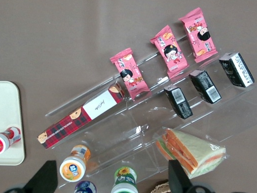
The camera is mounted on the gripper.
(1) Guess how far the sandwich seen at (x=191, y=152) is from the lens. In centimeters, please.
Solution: 32.7
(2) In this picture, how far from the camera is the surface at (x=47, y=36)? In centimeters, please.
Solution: 53.7
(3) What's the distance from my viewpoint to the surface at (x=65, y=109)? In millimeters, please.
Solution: 568
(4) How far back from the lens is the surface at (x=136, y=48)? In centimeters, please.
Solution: 53.6
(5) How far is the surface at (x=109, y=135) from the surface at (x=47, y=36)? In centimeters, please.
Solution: 33.8
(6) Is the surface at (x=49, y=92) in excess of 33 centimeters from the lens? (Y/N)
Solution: Y.
